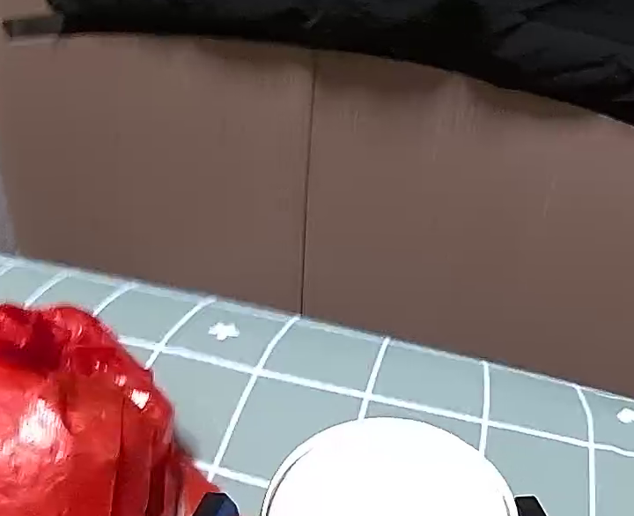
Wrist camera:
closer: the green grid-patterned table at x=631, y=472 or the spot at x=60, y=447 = The spot at x=60, y=447.
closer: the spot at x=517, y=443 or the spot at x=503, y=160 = The spot at x=517, y=443.
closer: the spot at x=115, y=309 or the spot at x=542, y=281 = The spot at x=115, y=309.
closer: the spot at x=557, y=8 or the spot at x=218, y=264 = The spot at x=557, y=8.
